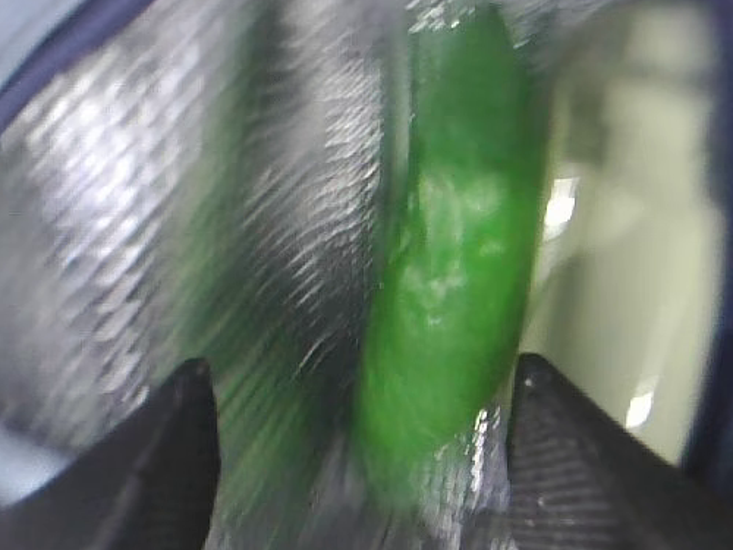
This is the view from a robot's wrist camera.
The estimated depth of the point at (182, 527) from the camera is 4 in.
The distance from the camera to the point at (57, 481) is 3 in.
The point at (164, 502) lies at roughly 3 in from the camera.
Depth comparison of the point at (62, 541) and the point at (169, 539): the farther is the point at (169, 539).
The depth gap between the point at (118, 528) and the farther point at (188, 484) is 1 in.
